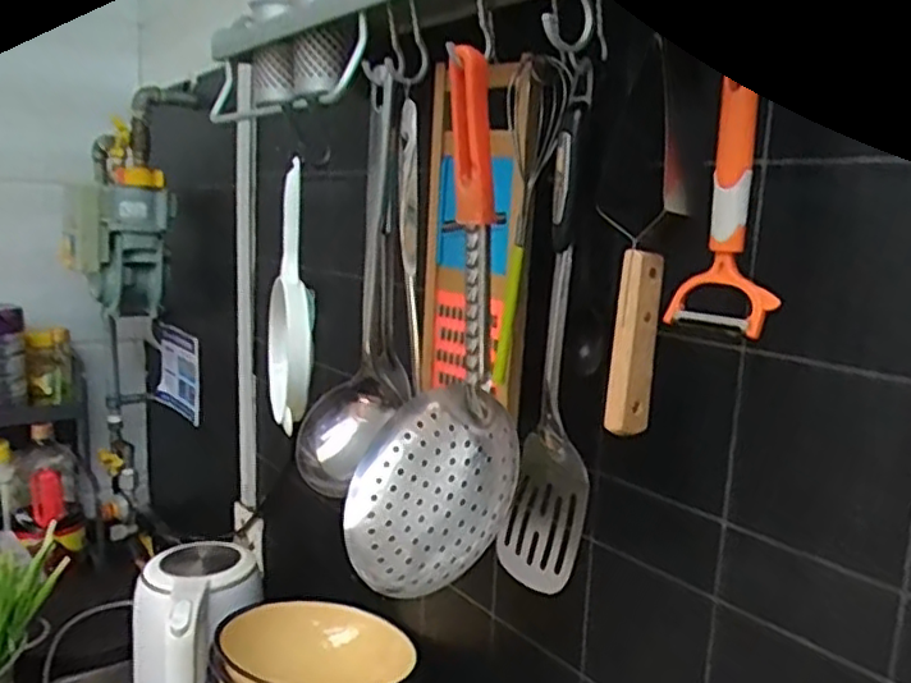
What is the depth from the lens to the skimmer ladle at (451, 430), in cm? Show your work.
Opposite edges: (486, 59), (367, 585)
Physical size across the line of sight: about 34.7 cm
Size in pixels = sqrt((486 - 367)^2 + (585 - 59)^2) = 539 px
Focal length: about 770 px
Distance = focal length * physical size / size in pixels = 770 * 34.7 / 539 = 49.6 cm
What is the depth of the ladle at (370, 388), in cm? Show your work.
Opposite edges: (392, 61), (307, 486)
Physical size across the line of sight: about 31.7 cm
Size in pixels = sqrt((392 - 307)^2 + (486 - 61)^2) = 433 px
Distance = focal length * physical size / size in pixels = 770 * 31.7 / 433 = 56.4 cm
